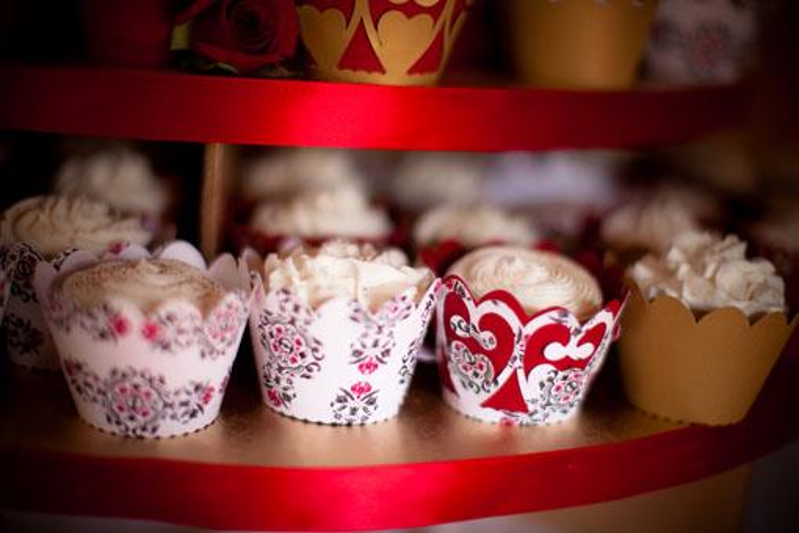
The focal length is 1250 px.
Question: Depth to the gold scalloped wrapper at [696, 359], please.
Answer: Approximately 51.7 centimetres

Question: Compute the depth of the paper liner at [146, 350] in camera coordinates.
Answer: Approximately 46.3 centimetres

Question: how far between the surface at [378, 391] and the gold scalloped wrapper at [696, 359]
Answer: Approximately 13.3 centimetres

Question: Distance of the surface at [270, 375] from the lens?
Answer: Approximately 50.2 centimetres

